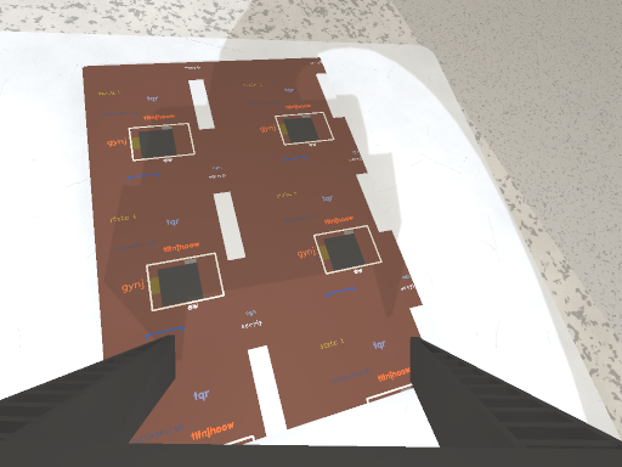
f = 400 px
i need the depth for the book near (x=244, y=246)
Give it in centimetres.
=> Approximately 17.9 cm.
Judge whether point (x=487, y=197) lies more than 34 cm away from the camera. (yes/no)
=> No.
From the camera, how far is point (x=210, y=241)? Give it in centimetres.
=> Approximately 17.6 cm.
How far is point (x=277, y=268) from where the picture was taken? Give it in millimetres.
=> Approximately 177 mm.
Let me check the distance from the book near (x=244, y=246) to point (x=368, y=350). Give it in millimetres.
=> Approximately 71 mm.
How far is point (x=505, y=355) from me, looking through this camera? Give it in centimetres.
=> Approximately 19.1 cm.
